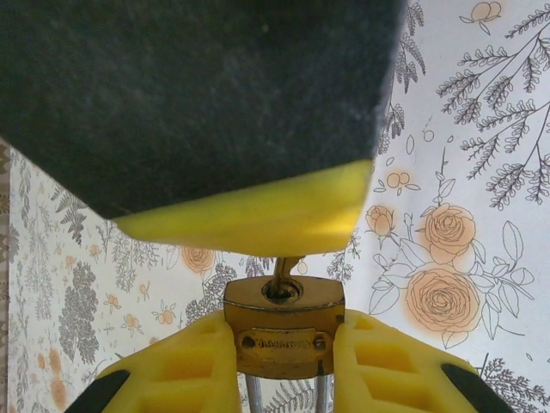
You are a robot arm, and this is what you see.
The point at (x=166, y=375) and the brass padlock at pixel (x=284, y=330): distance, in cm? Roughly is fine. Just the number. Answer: 3
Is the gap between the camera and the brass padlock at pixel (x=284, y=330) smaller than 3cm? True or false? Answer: false
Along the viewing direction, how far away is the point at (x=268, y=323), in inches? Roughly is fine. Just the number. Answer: 3
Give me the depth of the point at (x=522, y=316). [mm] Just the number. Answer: 173
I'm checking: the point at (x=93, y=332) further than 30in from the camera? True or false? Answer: false
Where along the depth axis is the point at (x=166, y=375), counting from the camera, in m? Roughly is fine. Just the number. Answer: 0.07
